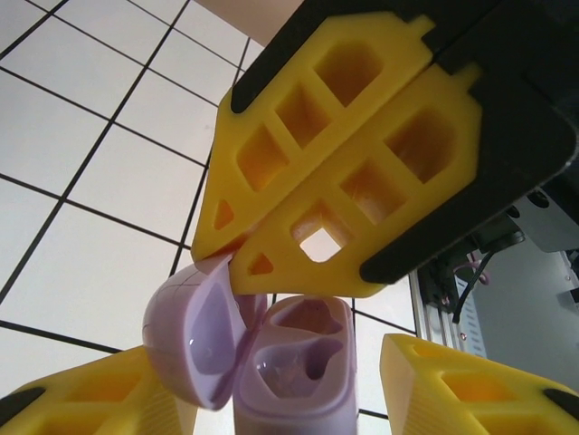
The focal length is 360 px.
In this photo, does the lilac case at (294,372) lie less than 10cm from the point the shot was taken from? Answer yes or no.
Yes
Say the depth of the surface at (23,206). Round it.
26cm
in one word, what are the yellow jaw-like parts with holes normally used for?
gripping
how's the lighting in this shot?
it's bright overall, with the white surface lit well and the black parts looking quite dark.
how far apart the lilac case at (294,372) and the surface at (23,206)
Round it.
28cm
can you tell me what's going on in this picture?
yellow and black robot grippers are around an open lilac case with hollows inside, above a white surface marked with a black grid.
